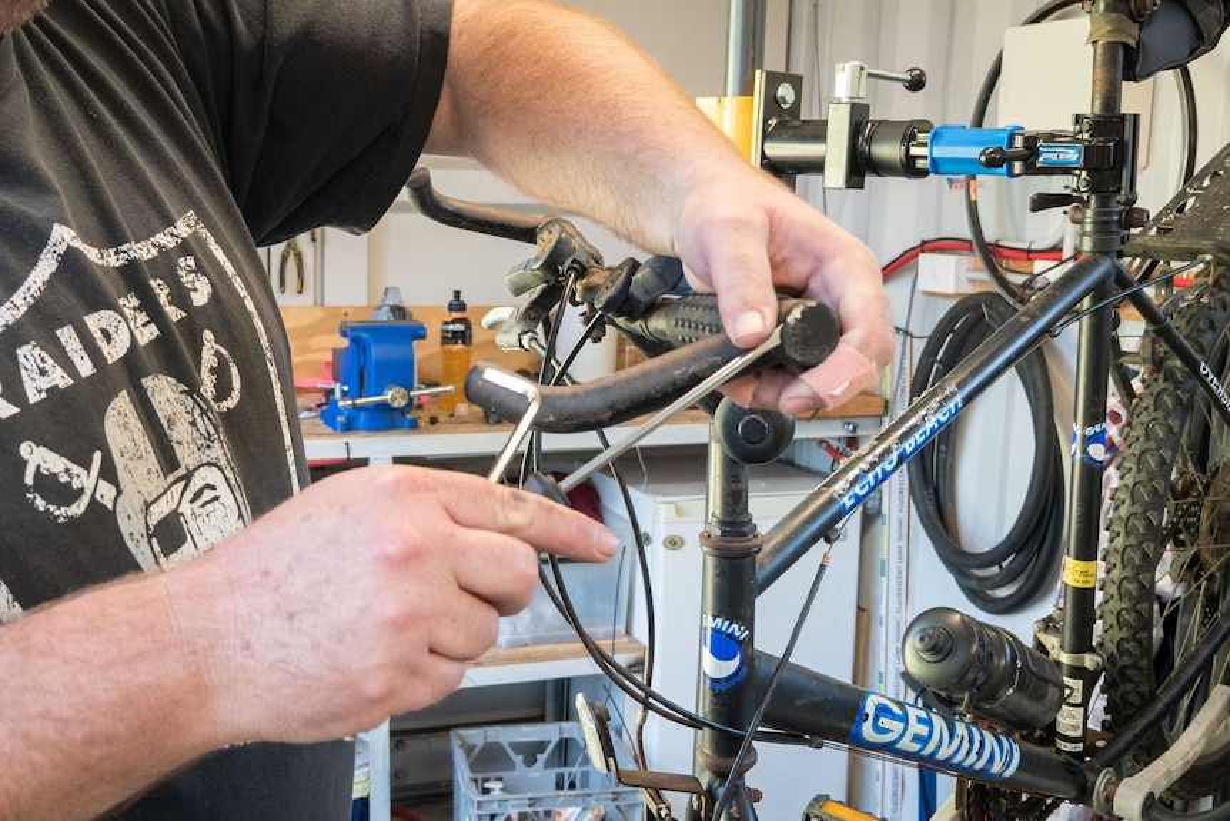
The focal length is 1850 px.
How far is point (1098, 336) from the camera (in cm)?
171.3
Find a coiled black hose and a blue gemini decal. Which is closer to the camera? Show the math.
Coiled black hose: pixel (938, 473), depth: about 259.8 cm
Blue gemini decal: pixel (933, 738), depth: about 153.9 cm
Comparison: 153.9 < 259.8
Answer: blue gemini decal
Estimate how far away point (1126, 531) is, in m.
1.775
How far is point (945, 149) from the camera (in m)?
1.511
